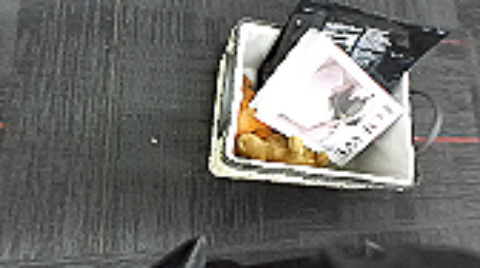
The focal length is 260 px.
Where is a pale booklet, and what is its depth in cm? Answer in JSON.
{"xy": [324, 106], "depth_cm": 47.8}
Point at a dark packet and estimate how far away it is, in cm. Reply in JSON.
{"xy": [358, 38], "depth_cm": 44.7}
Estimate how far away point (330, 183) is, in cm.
55.7
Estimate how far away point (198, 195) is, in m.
0.563
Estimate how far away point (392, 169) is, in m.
0.526
